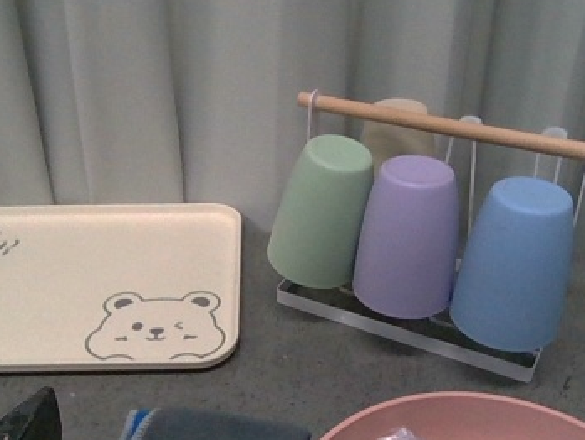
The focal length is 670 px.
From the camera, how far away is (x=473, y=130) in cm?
53.2

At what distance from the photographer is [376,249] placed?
497mm

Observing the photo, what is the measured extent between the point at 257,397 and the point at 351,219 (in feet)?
0.503

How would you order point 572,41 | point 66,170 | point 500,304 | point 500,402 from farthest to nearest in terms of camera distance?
1. point 66,170
2. point 572,41
3. point 500,304
4. point 500,402

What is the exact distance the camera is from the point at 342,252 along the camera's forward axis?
52.7 cm

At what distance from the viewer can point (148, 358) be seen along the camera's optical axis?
53.5 cm

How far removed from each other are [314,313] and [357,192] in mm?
142

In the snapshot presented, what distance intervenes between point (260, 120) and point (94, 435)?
352 mm

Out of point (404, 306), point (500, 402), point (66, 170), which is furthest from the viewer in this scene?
point (66, 170)

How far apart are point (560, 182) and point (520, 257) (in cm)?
15.0

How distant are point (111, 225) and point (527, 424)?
504 mm

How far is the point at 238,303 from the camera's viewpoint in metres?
0.600

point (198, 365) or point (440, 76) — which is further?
point (440, 76)

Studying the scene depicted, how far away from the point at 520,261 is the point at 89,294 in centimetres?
38.1

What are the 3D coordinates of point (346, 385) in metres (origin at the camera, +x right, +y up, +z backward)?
(0.041, -0.129, -0.516)

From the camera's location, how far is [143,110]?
68.2 cm

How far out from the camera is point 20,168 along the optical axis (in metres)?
0.715

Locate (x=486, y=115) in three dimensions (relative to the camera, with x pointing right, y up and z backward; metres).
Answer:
(0.206, 0.110, -0.722)

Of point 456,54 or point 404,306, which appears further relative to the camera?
point 456,54

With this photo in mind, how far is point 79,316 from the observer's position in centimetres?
58.5

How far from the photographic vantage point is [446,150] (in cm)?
58.2

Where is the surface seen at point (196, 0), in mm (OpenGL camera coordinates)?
(-91, 207, -640)

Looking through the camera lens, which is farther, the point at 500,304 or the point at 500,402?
the point at 500,304
